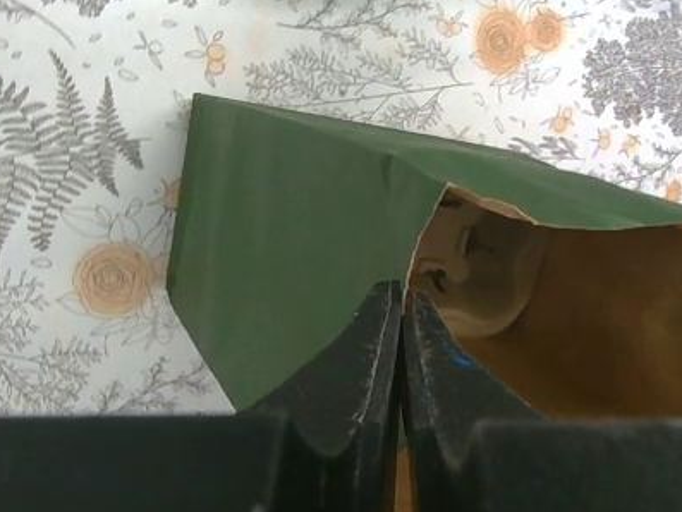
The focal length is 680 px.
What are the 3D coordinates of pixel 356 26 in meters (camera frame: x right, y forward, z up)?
(0.010, 0.405, 0.140)

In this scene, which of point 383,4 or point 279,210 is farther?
point 383,4

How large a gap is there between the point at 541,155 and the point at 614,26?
12.0 cm

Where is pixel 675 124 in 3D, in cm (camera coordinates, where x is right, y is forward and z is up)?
(27.8, 52.9, 10.9)

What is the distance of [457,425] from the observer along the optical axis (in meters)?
0.076

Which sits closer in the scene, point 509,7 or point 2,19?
point 2,19

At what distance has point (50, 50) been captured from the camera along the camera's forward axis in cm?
34.4

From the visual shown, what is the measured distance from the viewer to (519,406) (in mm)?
81

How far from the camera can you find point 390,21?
1.358 feet

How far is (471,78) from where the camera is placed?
0.444 meters

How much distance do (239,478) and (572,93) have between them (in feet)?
1.635

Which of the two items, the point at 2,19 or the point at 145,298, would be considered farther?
the point at 145,298

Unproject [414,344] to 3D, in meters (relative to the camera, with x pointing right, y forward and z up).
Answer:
(0.012, 0.107, -0.014)

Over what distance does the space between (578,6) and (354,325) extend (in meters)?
0.440

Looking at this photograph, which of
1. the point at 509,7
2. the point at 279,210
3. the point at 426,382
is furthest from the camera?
the point at 509,7

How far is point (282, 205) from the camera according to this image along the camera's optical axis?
0.223m

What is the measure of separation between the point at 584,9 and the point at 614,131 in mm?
96

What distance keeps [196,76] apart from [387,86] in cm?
11.8

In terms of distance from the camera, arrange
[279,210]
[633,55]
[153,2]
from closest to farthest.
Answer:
[279,210], [153,2], [633,55]

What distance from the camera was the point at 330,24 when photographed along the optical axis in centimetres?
39.9

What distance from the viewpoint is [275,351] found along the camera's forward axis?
0.714ft

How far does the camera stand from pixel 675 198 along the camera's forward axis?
541mm

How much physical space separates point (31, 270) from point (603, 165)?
0.395m
